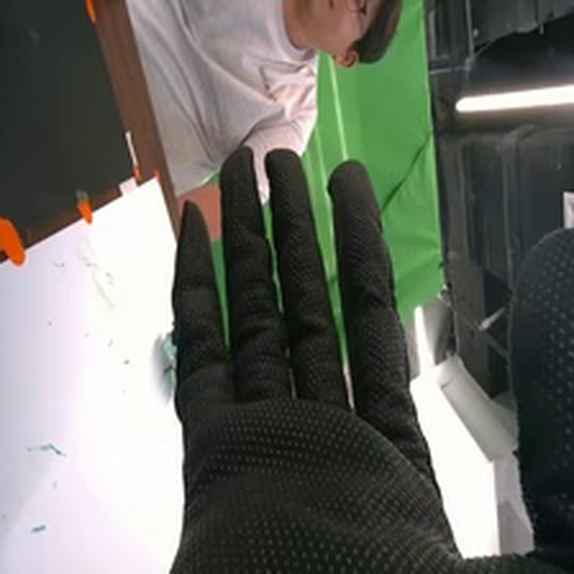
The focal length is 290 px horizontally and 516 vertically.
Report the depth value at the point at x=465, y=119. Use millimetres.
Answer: 2220 millimetres
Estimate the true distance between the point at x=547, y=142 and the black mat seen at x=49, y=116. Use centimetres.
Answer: 226.1 centimetres
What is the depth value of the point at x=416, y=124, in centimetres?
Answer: 137.1 centimetres
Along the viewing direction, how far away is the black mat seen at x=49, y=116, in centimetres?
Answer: 23.4 centimetres
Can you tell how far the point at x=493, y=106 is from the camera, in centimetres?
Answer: 185.6 centimetres
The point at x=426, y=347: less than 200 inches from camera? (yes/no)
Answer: yes
